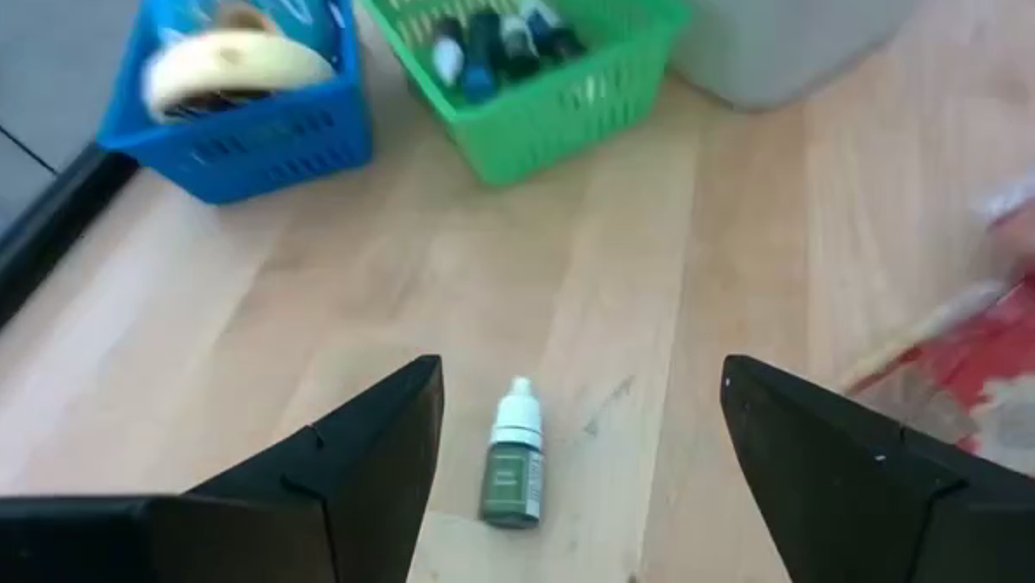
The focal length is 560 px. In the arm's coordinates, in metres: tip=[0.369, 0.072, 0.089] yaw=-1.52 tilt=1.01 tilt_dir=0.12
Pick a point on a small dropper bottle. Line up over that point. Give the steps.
Small dropper bottle: at (512, 467)
Going straight down, the gripper lands at: (596, 507)
Gap right in the image ≈ -0.025 m
Gap up in the image ≈ 0.008 m
Image right, in the arm's axes = (cos(yaw), sin(yaw)) = (cos(-1.52), sin(-1.52)) = (0.051, -0.999)
Image up, in the arm's axes = (-sin(yaw), cos(yaw)) = (0.999, 0.051)
Move = gap right × image right + gap up × image up = -0.025 × (0.051, -0.999) + 0.008 × (0.999, 0.051) = (0.007, 0.025) m
Goal = tip + move = (0.369, 0.072) + (0.007, 0.025) = (0.376, 0.097) m
Length of the move = √(0.007² + 0.025²) = 0.026 m
Lined up already (within 0.02 m)? 0.026 ≥ 0.02, so no
